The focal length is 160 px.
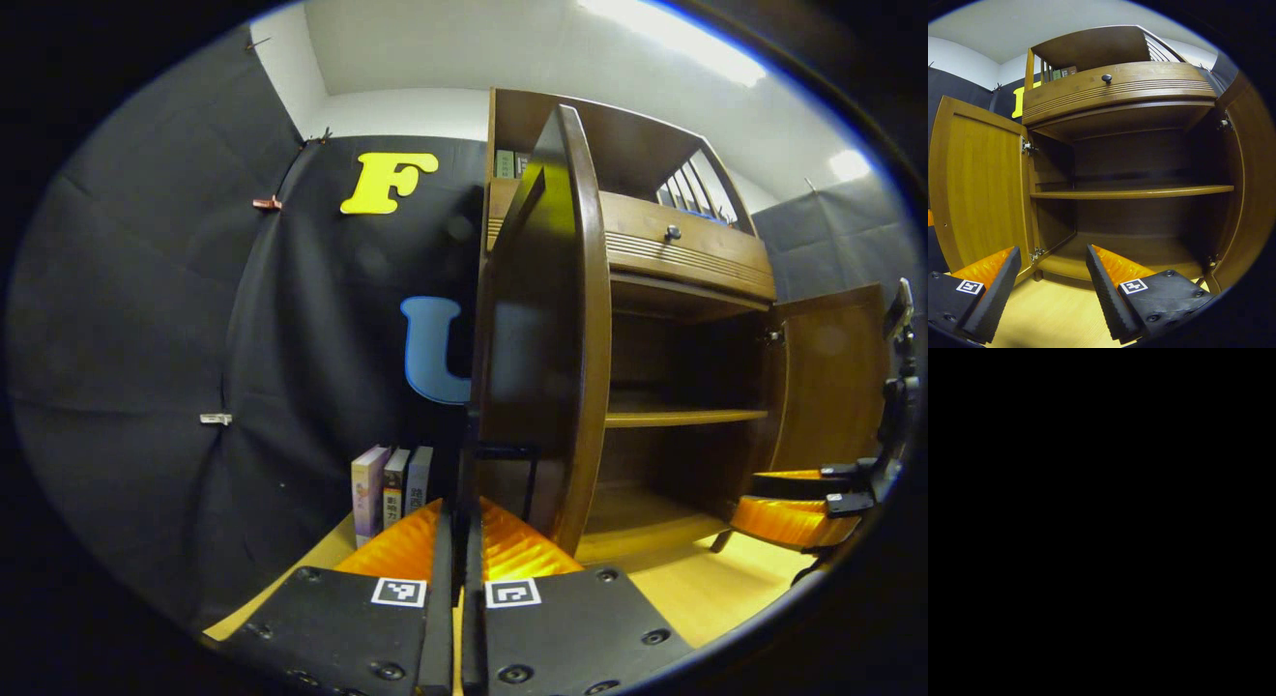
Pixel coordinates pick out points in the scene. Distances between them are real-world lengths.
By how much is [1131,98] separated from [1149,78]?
0.090 meters

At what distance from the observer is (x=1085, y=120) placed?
41.1 centimetres

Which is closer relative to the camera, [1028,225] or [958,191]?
[958,191]

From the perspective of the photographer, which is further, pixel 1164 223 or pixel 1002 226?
pixel 1164 223

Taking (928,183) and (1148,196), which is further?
(1148,196)

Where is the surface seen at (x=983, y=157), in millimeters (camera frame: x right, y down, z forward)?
(-229, -38, 236)

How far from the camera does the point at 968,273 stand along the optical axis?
55 mm

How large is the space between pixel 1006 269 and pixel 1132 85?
1.390 ft

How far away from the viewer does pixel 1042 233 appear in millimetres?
457

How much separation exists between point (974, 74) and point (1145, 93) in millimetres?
1765

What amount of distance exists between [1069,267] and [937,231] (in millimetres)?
416

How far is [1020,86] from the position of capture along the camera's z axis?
823mm

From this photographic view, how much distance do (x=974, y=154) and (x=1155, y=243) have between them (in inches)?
29.14

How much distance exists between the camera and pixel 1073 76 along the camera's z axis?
0.354 meters

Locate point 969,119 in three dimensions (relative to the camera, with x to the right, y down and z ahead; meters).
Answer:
(-0.236, -0.125, 0.193)

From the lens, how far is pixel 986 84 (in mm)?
1071

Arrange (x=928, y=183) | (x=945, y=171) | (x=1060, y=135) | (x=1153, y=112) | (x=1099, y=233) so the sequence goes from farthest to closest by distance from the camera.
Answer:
(x=1099, y=233) > (x=1060, y=135) > (x=1153, y=112) > (x=945, y=171) > (x=928, y=183)

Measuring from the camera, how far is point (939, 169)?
138mm

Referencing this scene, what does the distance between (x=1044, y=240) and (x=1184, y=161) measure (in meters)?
0.675

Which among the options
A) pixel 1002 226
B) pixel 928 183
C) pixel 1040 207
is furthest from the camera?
pixel 1040 207

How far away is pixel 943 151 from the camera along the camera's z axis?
0.143 m

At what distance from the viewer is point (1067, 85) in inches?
14.02

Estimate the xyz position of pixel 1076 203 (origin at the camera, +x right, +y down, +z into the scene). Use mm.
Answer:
(-122, 168, 750)
